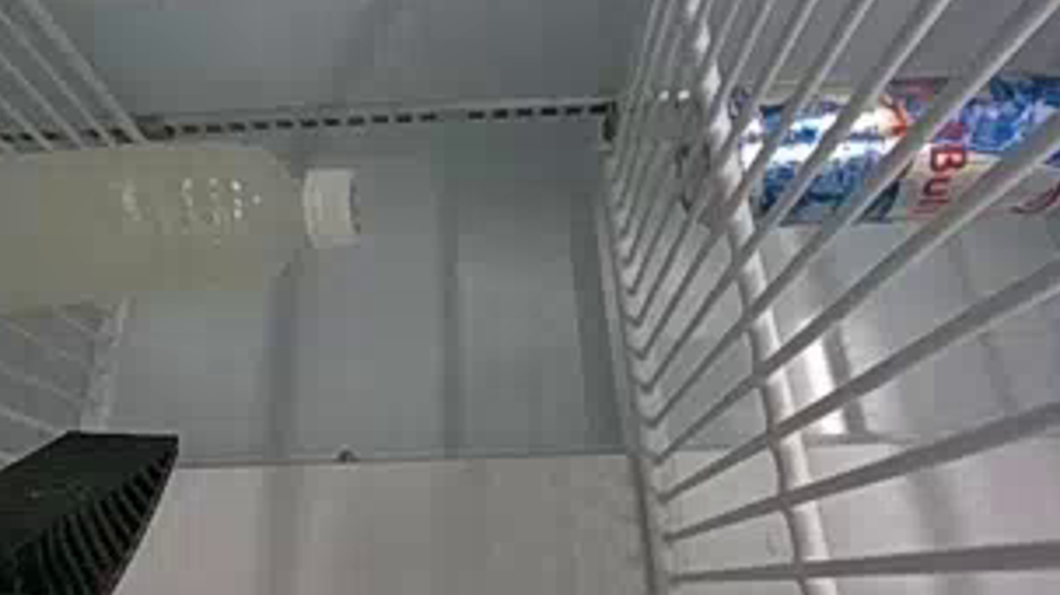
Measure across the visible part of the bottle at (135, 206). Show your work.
True span ≈ 5.2 cm
Endpoints: (132, 149), (140, 293)
Apparent span = sqrt((140 - 132)^2 + (293 - 149)^2) = 144 px
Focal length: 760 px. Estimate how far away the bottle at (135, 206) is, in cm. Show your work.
Depth = focal length * true span / apparent span = 760 * 5.2 / 144 = 27.4 cm
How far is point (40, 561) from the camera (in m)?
0.12
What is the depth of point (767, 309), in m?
0.22
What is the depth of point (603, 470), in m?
0.37
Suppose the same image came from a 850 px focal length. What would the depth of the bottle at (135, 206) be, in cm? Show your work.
Depth = focal length * true span / apparent span = 850 * 5.2 / 144 = 30.7 cm
